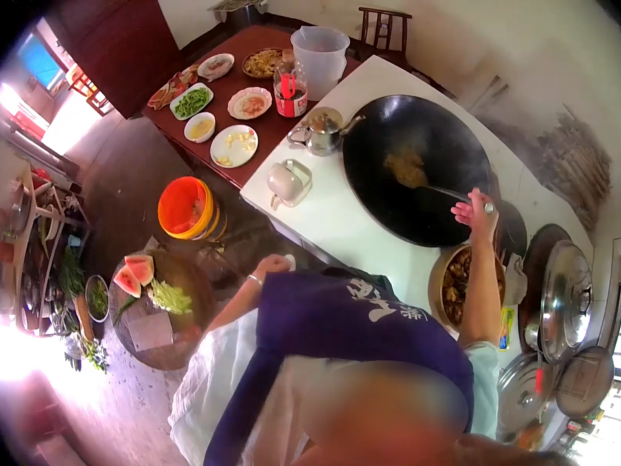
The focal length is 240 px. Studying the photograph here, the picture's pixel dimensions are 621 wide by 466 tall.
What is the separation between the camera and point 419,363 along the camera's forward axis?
0.644ft

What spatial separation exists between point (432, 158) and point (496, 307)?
56.6cm

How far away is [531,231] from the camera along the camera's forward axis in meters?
0.667

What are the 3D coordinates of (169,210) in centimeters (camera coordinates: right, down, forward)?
(-72.9, -12.6, 107.6)

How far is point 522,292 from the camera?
58.3 centimetres

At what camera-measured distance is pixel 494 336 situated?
0.306 meters

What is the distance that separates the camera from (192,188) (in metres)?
1.131

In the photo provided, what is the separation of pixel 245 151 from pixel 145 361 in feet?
2.577

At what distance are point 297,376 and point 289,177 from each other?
0.429 metres

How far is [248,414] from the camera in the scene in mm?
161

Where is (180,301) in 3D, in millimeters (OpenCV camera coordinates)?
(-374, 188, 588)

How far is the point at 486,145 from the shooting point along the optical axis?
2.363 ft

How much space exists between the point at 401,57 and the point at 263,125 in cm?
153.7

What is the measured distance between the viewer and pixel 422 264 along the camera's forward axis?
0.611 metres

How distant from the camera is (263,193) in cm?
65.4

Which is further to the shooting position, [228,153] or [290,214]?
[228,153]

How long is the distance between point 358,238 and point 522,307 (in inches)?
26.68

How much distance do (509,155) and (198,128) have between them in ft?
4.171

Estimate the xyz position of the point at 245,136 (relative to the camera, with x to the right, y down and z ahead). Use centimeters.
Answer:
(-23.4, -34.1, 77.9)
